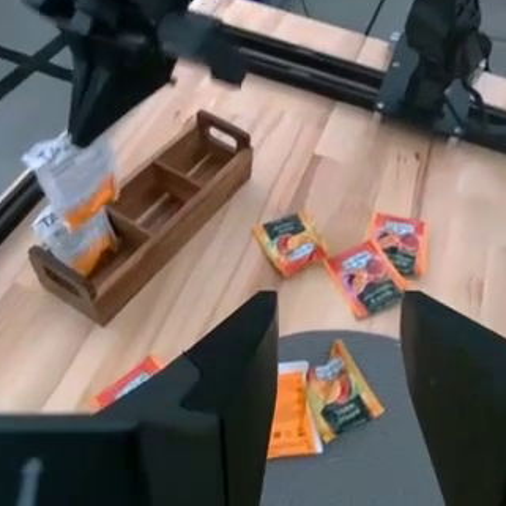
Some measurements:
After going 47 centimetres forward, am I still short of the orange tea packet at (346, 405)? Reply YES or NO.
NO

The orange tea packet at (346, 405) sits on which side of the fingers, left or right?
right

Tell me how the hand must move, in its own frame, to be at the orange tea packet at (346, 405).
3.2 centimetres to the right, 24.1 centimetres down and 26.8 centimetres forward

